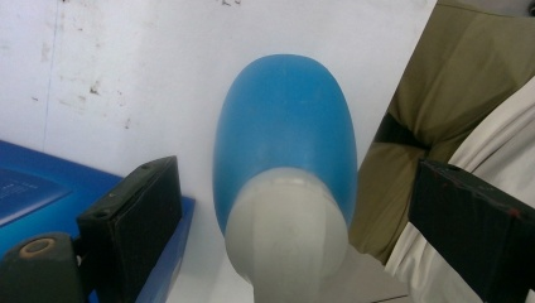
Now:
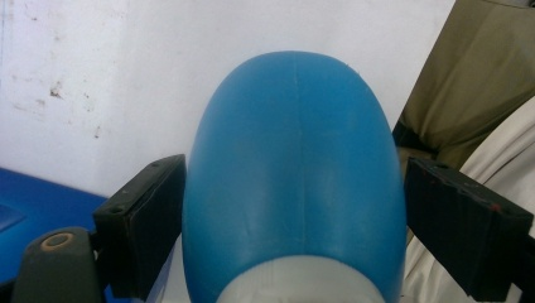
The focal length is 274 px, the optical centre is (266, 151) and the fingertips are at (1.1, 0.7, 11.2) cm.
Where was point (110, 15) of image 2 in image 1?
[141, 26]
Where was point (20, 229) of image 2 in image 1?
[68, 201]
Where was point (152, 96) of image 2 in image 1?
[174, 93]
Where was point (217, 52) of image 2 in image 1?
[230, 56]
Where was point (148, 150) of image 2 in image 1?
[169, 139]
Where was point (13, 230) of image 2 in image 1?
[63, 200]
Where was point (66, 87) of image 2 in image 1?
[103, 86]
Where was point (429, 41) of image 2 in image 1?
[410, 46]
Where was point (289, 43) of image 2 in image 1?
[289, 48]
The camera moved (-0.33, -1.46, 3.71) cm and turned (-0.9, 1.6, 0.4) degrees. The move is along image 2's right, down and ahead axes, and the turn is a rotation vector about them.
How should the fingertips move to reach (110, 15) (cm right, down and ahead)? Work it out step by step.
Same point in image 1: (141, 26)
Lens distortion: small
Without the rotation = (141, 26) rotated by (0.9, -1.6, -0.4) degrees = (130, 20)
Disparity in x = 130 - 110 = 20 px
Pixels from centre = 130 - 266 = -136 px
Depth = (focal length × move right - pixels from centre × move ahead) / disparity = (274 × (-0.33) - (-136) × 3.71) / 20 = (-90.42 - (-504.56)) / 20 = 414.14 / 20 = 20.7 cm
Right of the camera ≈ -11.9 cm
Down from the camera ≈ -10.3 cm
From the fingertips = (right, down, depth) - fingertips = (-11.9, -10.3, 20.7) - (1.1, 0.7, 11.2) = (-13.0, -11.0, 9.5) cm
Between the fingers? no
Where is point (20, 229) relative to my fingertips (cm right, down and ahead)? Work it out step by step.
Same point in image 1: (68, 201)
Lens distortion: small
Without the rotation = (68, 201) rotated by (0.9, -1.6, -0.4) degrees = (57, 199)
Disparity in x = 57 - 20 = 37 px
Pixels from centre = 57 - 266 = -209 px
Depth = (focal length × move right - pixels from centre × move ahead) / disparity = (274 × (-0.33) - (-209) × 3.71) / 37 = (-90.42 - (-775.39)) / 37 = 684.97 / 37 = 18.5 cm
Right of the camera = (x - centre x) × depth / focal length = (20 - 266) × 18.5 / 274 = -16.6 cm
Down from the camera = (y - centre y) × depth / focal length = (229 - 151) × 18.5 / 274 = 5.3 cm
From the fingertips = (right, down, depth) - fingertips = (-16.6, 5.3, 18.5) - (1.1, 0.7, 11.2) = (-17.7, 4.6, 7.3) cm
Between the fingers? no
